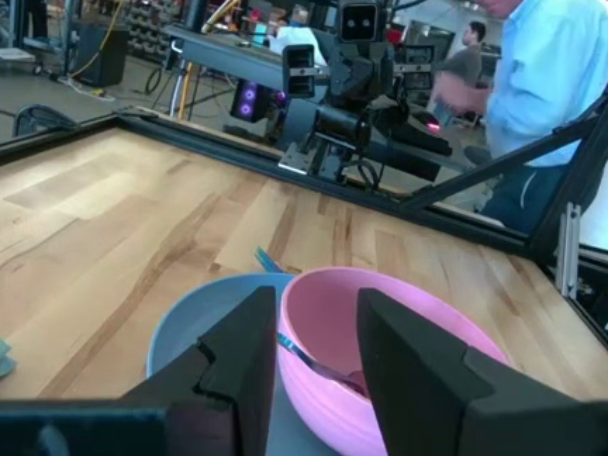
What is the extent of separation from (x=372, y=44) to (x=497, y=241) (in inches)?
16.38

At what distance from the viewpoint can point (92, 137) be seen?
702mm

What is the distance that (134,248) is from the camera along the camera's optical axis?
17.80 inches

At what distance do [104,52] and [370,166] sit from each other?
371.8cm

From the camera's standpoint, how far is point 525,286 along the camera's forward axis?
679 millimetres

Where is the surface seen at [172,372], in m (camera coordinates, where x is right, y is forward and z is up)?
(-0.019, 0.064, -0.021)

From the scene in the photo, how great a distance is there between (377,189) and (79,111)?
3.05 m

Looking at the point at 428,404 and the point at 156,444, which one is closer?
the point at 156,444

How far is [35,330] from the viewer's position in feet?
1.04

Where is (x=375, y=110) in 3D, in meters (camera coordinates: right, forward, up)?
(0.108, 0.710, 0.181)

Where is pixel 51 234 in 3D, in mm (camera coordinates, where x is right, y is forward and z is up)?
(-246, 427, -6)

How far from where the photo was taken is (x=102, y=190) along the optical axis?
544 millimetres

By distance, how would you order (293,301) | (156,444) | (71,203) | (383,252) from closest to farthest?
(156,444)
(293,301)
(71,203)
(383,252)

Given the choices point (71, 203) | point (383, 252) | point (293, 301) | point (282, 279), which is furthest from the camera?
point (383, 252)

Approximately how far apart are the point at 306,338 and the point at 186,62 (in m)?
1.08

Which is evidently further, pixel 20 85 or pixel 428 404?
pixel 20 85

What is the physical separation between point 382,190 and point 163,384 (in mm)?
772

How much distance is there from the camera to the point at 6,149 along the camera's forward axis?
0.53m

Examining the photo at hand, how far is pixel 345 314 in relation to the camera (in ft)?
1.16

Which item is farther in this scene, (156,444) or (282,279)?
(282,279)

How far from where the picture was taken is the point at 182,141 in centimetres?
77.8

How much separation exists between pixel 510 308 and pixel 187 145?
21.86 inches

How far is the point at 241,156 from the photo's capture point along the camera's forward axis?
2.551 ft
